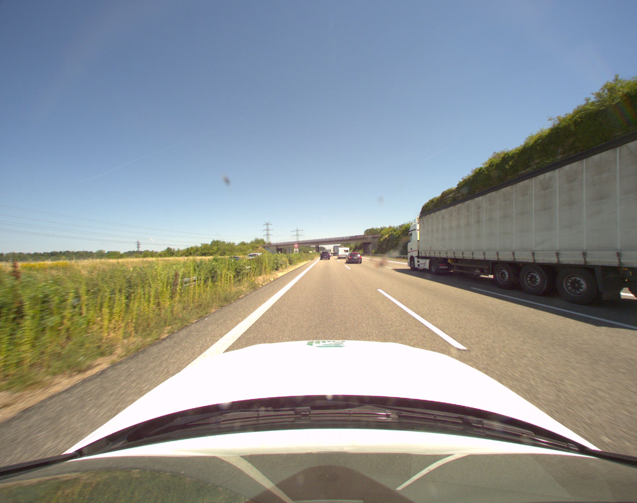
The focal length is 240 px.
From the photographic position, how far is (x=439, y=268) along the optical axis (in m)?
14.2

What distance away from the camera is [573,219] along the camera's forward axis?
6.47m

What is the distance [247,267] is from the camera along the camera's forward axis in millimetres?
13761

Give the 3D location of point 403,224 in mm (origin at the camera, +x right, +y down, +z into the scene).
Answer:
(20970, -6571, 61675)

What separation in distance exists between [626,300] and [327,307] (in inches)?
269

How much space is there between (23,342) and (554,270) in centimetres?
1174

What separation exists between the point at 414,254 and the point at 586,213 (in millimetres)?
12166

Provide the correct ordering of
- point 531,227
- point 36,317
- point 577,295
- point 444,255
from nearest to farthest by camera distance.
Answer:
1. point 36,317
2. point 577,295
3. point 531,227
4. point 444,255

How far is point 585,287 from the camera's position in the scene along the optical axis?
636 cm

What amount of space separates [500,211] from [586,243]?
3308 mm

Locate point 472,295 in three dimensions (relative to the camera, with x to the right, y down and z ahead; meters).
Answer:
(5.00, 1.49, 7.98)

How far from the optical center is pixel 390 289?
9321mm

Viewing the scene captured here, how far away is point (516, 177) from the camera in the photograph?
329 inches

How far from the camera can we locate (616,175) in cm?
552

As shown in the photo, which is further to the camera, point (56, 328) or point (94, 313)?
point (94, 313)

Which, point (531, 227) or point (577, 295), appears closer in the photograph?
point (577, 295)

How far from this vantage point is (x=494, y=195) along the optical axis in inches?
377

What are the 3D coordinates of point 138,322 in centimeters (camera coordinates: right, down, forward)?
(-360, 139, 465)

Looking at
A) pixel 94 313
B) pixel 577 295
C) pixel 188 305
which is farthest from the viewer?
pixel 577 295

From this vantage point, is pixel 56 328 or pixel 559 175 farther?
pixel 559 175

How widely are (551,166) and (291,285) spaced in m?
10.2

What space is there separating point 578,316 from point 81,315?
978cm

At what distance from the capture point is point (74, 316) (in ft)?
12.9
